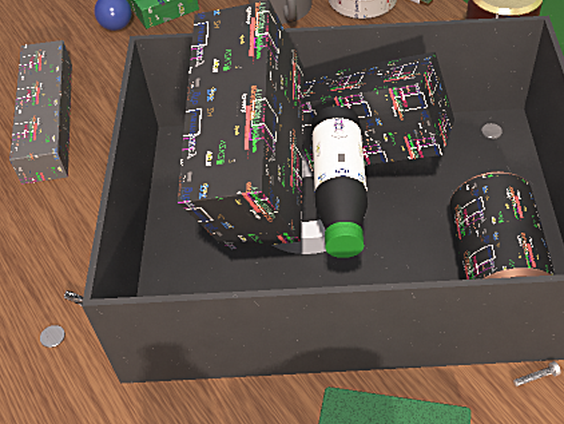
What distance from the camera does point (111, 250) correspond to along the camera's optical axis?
635 millimetres

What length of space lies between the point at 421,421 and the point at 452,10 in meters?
0.544

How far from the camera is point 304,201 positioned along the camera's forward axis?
766 millimetres

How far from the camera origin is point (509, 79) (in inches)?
31.22

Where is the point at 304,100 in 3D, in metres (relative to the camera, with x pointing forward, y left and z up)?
(0.705, -0.020, 0.100)

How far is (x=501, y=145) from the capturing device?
79.5 cm

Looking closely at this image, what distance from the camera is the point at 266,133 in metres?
0.595

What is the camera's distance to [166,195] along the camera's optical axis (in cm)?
78.3

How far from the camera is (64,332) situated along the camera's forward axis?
69.6cm

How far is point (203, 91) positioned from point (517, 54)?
1.094 ft

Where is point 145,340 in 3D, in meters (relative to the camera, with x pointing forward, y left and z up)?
(0.608, 0.104, -0.097)

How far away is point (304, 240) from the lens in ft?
2.331

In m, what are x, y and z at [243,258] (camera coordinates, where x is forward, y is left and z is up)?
(0.729, 0.035, -0.043)

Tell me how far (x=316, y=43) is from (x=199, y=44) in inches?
5.94

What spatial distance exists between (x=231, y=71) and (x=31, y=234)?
0.279 meters

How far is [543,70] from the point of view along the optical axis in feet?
2.452
